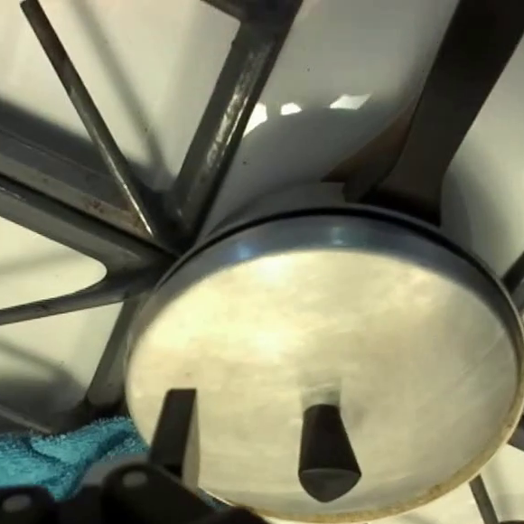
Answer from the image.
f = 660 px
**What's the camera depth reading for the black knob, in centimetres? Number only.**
22.3

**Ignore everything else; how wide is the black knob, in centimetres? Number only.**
1.9

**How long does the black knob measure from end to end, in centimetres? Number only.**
3.3

